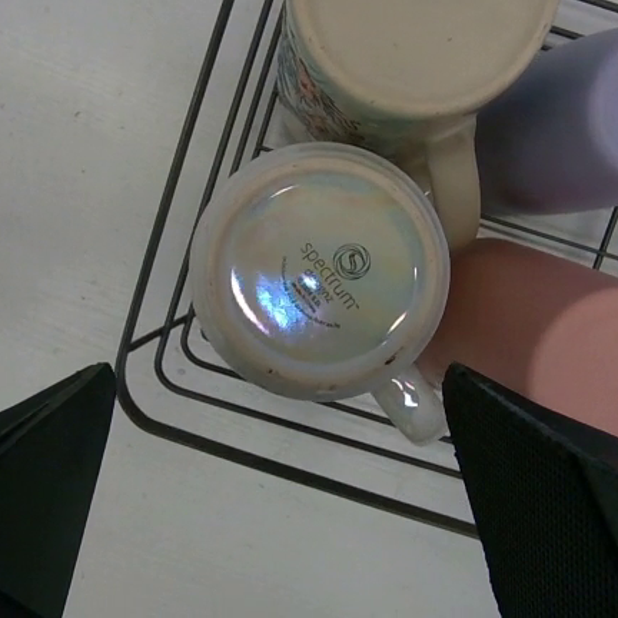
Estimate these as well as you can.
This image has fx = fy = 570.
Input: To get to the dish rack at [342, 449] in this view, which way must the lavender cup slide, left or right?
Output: left
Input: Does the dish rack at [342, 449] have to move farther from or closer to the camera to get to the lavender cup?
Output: closer
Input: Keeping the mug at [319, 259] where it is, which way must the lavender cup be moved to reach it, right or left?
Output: left
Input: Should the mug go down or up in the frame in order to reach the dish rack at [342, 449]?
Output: down
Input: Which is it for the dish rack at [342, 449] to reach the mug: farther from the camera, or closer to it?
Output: closer
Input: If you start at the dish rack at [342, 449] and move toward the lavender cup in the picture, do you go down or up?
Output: up
